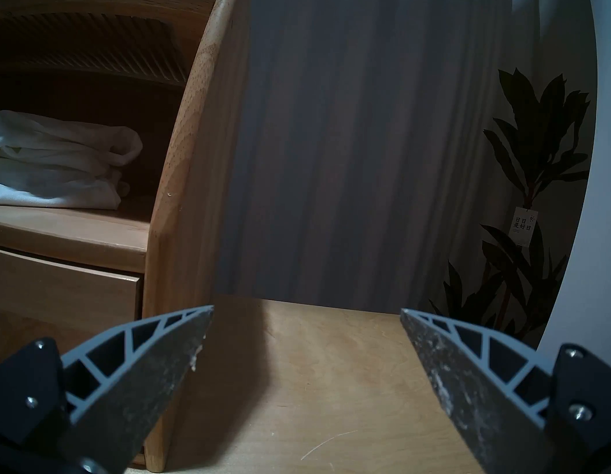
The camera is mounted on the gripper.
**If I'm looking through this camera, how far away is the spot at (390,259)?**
113.0 cm

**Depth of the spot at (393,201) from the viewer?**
108.5 cm

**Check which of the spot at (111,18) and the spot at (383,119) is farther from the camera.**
the spot at (383,119)

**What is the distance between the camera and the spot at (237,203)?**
100.7 cm

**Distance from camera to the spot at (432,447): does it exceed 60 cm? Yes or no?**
no

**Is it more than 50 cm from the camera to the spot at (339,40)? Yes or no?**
yes

